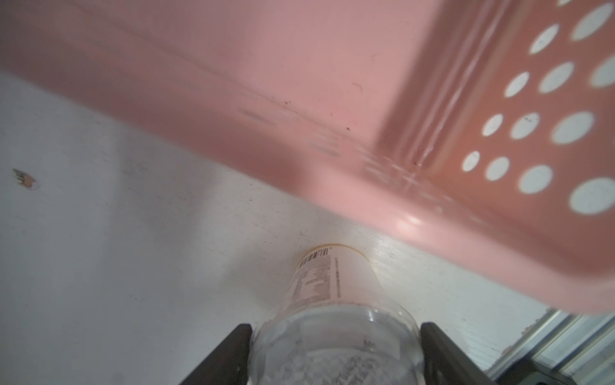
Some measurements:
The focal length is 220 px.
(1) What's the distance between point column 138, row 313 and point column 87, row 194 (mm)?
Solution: Straight line: 81 millimeters.
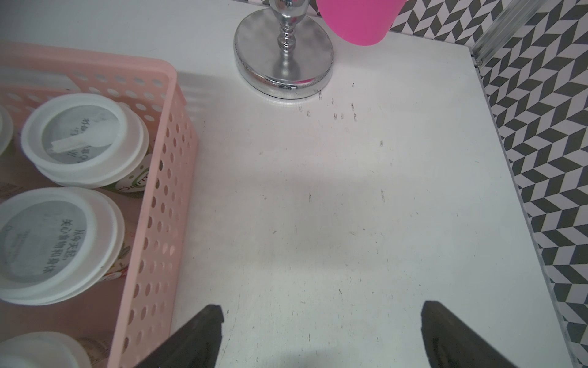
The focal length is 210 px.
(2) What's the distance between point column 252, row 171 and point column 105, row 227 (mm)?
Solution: Straight line: 143 millimeters.
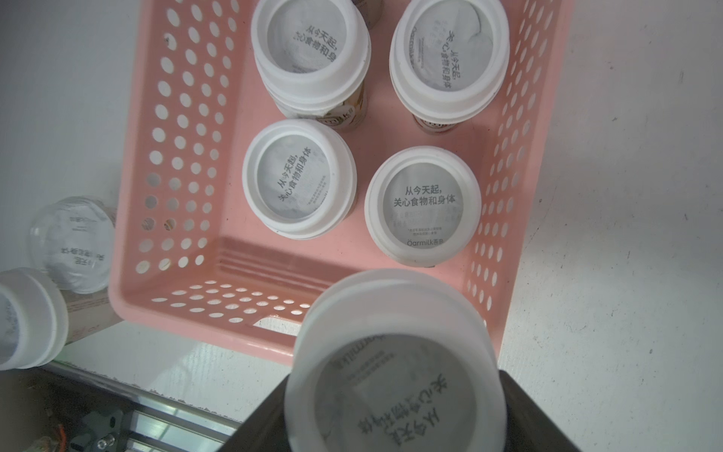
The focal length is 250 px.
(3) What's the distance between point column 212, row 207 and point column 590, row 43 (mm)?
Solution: Straight line: 357 millimeters.
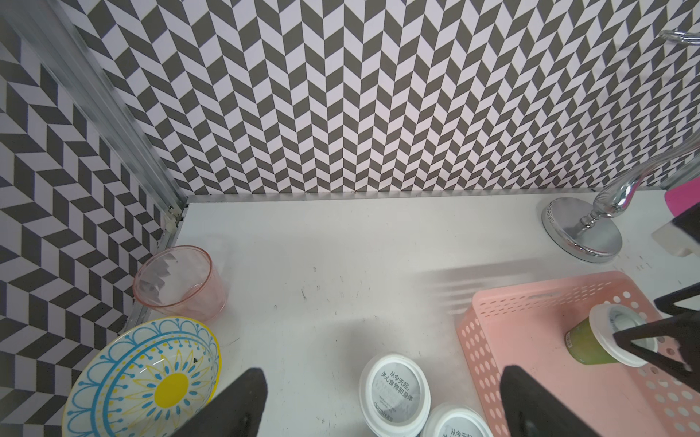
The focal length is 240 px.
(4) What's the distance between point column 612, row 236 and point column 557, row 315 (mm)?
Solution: Straight line: 243 millimeters.
